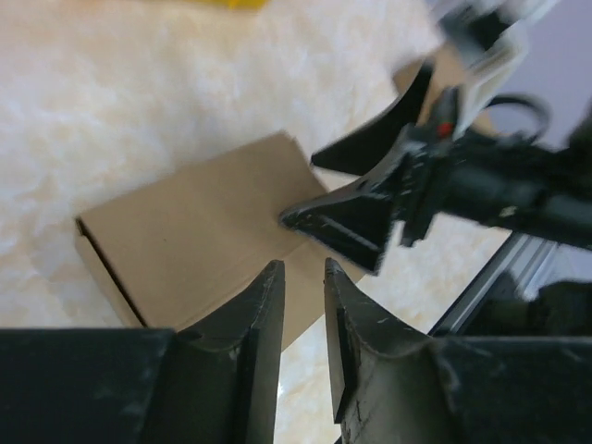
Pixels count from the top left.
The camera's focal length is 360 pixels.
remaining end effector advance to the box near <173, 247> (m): 0.06
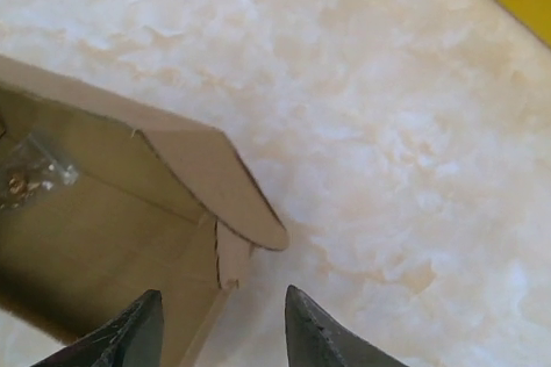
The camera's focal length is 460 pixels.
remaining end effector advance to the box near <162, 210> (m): 0.10
